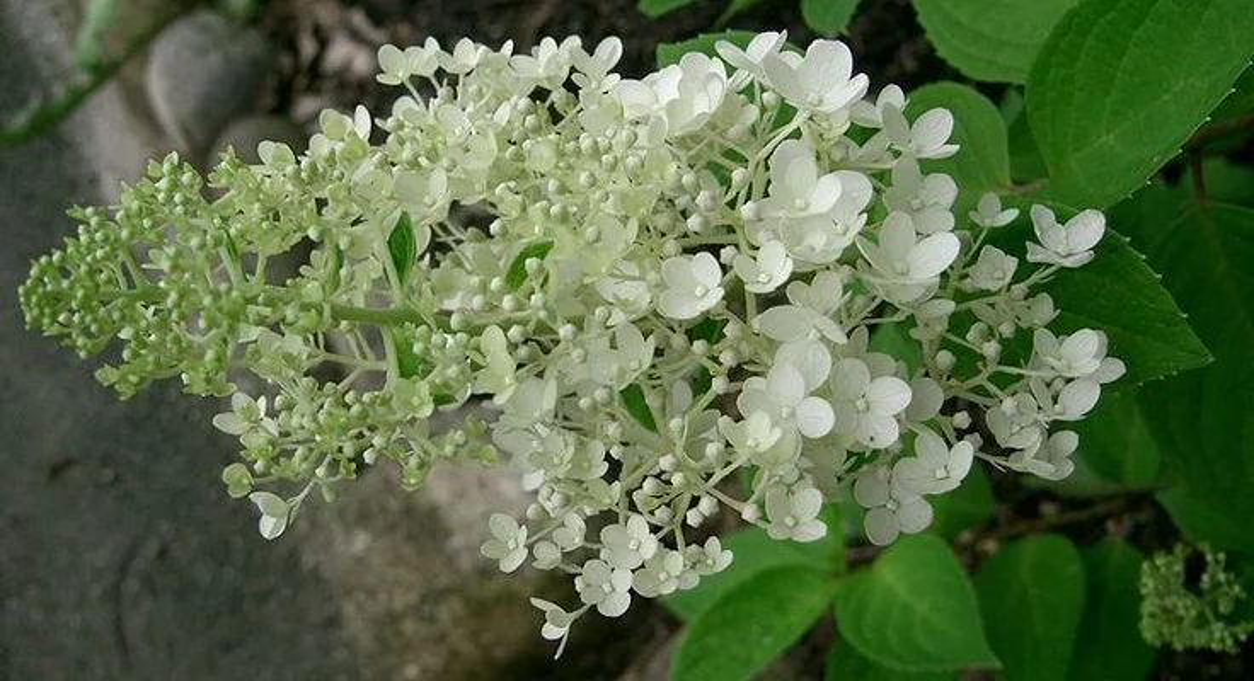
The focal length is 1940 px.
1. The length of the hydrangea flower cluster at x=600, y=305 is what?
23.1 centimeters.
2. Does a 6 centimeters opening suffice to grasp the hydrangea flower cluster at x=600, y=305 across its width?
Nope.
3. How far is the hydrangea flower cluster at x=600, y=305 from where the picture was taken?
41.5 centimeters.
